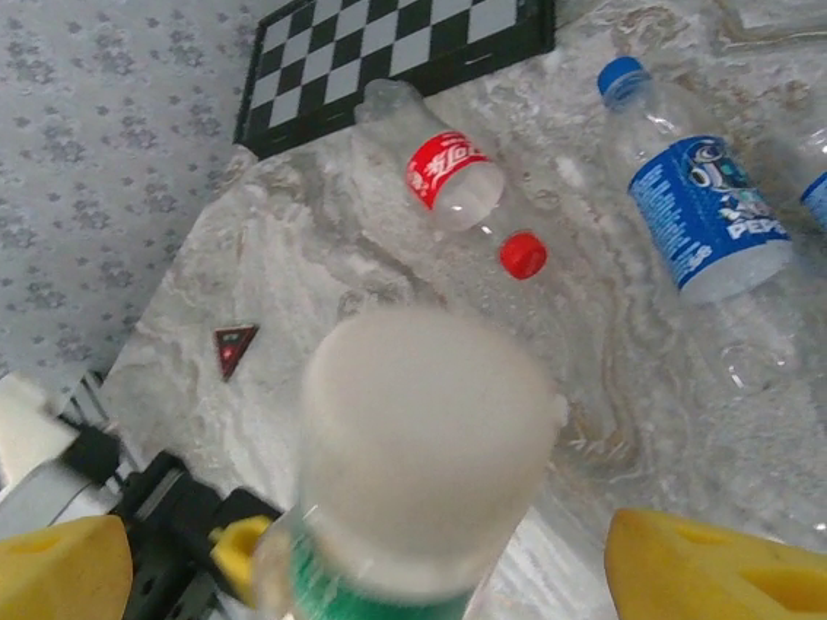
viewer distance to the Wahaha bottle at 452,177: 41 centimetres
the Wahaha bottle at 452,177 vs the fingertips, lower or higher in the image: higher
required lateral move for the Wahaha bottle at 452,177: right
